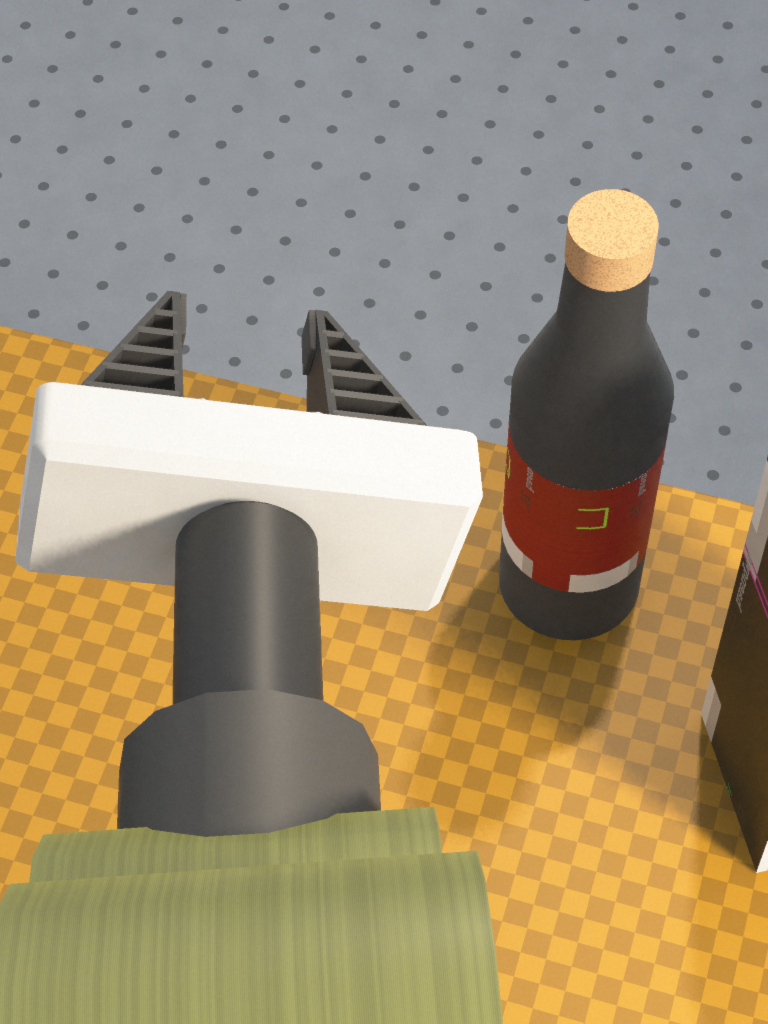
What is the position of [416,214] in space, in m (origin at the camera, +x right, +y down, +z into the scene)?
(0.034, -0.313, 2.177)

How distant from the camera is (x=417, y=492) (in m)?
0.588

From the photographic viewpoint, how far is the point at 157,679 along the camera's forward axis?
2.808 feet

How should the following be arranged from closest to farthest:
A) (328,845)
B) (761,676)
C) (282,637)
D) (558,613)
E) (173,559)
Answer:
(328,845) → (282,637) → (173,559) → (761,676) → (558,613)

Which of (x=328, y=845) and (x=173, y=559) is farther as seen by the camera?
(x=173, y=559)

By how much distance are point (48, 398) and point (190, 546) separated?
57mm

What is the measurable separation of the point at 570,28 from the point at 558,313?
5.488 feet

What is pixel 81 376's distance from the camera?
0.939 meters

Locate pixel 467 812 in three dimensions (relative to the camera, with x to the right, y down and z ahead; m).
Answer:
(0.033, 0.119, 0.822)

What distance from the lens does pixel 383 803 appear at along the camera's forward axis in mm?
825

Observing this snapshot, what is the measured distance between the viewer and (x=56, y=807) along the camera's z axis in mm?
826

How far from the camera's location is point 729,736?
805mm

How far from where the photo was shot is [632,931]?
2.608 ft

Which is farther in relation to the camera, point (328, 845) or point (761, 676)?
point (761, 676)

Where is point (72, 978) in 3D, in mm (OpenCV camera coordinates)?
(-59, 88, 390)

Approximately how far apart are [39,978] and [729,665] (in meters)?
0.441

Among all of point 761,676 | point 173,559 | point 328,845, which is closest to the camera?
point 328,845

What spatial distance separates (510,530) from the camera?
82.4 centimetres

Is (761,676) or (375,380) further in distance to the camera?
(761,676)

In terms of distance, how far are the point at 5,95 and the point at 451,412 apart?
647mm

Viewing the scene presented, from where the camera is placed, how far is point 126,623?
870mm

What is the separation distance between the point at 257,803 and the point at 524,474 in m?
0.301

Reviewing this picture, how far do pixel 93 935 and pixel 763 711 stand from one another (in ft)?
1.314
